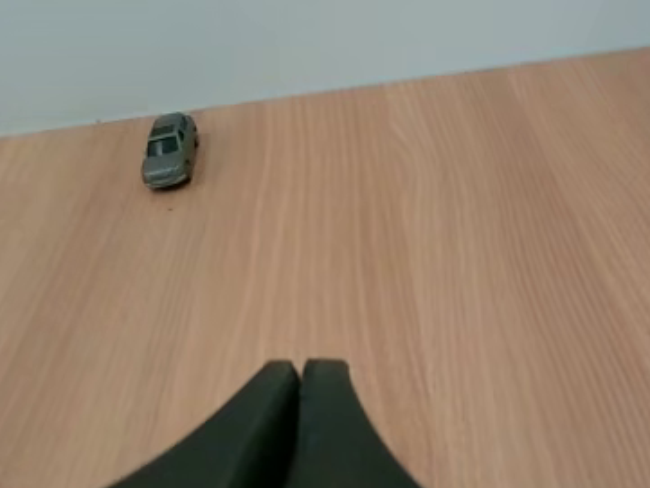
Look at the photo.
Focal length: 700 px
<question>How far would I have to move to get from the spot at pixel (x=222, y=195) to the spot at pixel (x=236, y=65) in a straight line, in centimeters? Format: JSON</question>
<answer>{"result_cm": 12}</answer>
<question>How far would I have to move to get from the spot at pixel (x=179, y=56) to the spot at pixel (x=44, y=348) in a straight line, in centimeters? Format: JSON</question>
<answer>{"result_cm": 22}</answer>
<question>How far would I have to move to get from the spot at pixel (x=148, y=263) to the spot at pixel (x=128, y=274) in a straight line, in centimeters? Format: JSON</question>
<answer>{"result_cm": 1}</answer>
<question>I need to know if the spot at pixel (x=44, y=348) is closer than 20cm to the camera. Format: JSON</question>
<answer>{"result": false}</answer>
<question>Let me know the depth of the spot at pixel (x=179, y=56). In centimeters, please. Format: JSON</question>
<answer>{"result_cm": 47}</answer>
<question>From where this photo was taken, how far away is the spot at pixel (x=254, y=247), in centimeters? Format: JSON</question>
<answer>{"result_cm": 36}</answer>
